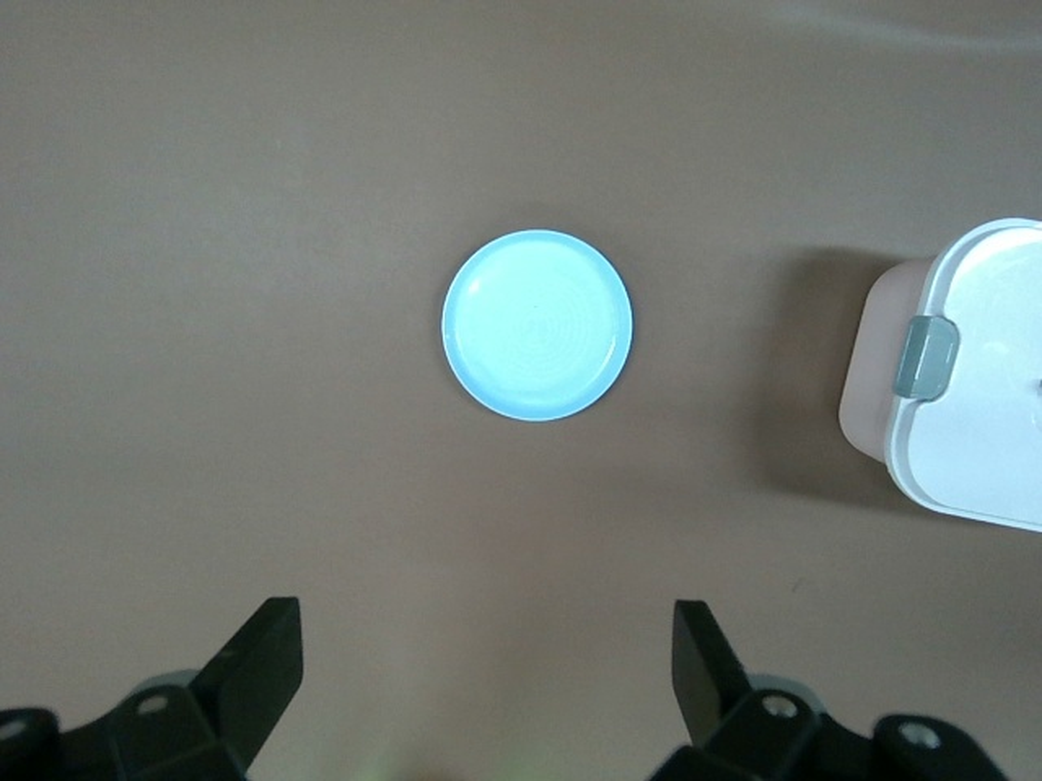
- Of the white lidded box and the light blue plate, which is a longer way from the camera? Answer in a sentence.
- The light blue plate lies farther out.
